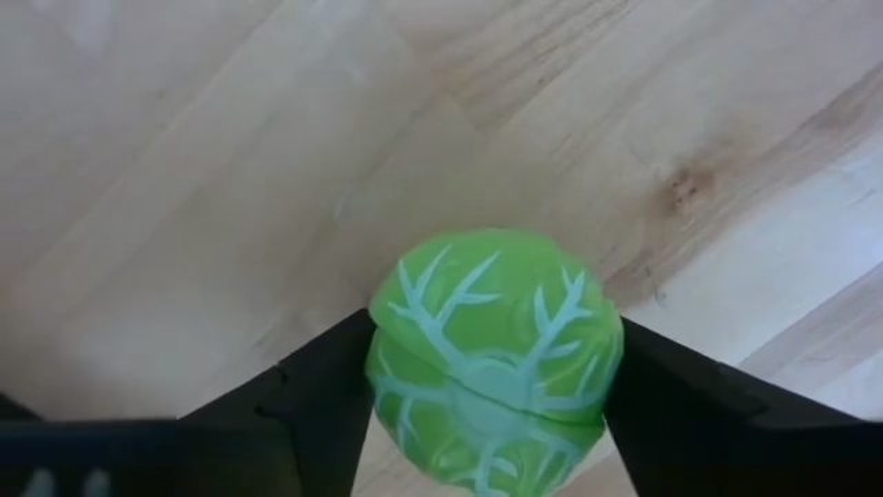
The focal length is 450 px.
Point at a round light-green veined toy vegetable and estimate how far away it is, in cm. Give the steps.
Location: (494, 356)
Edges: (370, 351), (613, 374)
Apparent size = sqrt((613 - 370)**2 + (374 - 351)**2) = 244 px
True size ~ 4.6 cm
Distance from the camera = focal length * true size / apparent size = 450 * 4.6 / 244 = 8.5 cm
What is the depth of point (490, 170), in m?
0.10
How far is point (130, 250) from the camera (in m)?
0.10
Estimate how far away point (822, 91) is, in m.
0.10
